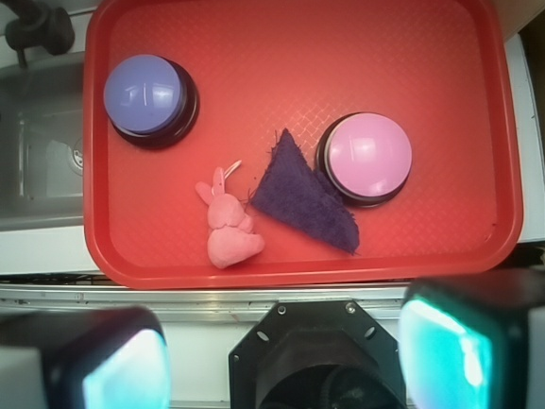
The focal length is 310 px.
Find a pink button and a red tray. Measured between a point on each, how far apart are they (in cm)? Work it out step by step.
Pink button: at (366, 158), depth ≈ 26.7 cm
Red tray: at (284, 23), depth ≈ 31.1 cm
Difference across the image ≈ 16.4 cm
Depth difference = 31.1 - 26.7 = 4.4 cm
Distance = sqrt(difference across the image^2 + depth difference^2) = sqrt(16.4^2 + 4.4^2) = 17.0 cm
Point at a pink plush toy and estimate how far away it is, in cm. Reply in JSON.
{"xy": [228, 226], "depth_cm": 27.3}
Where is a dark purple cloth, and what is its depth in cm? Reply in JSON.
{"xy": [299, 195], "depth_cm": 27.9}
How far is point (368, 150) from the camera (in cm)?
26.7
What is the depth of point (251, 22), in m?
0.311
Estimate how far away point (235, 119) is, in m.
0.304
